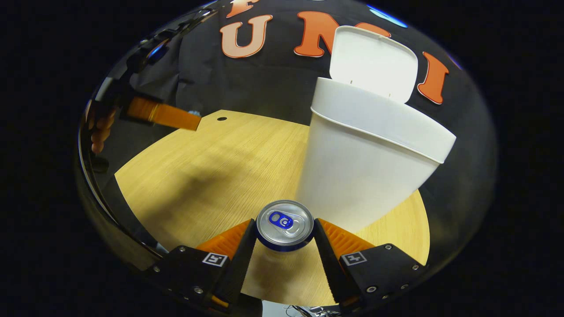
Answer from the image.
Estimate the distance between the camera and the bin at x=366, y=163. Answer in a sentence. Along the camera's viewing axis, the bin at x=366, y=163 is 14.5cm out.
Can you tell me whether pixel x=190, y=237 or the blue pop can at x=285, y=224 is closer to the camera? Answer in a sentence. Comparing pixel x=190, y=237 with the blue pop can at x=285, y=224, the nearer to the camera is the blue pop can at x=285, y=224.
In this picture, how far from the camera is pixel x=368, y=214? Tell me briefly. The distance between the lens and pixel x=368, y=214 is 19.7cm.
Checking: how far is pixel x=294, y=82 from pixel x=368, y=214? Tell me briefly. distance from pixel x=294, y=82 to pixel x=368, y=214 is roughly 59.5cm
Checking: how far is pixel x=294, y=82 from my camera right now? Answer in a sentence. From where the picture was taken, pixel x=294, y=82 is about 51.4cm away.
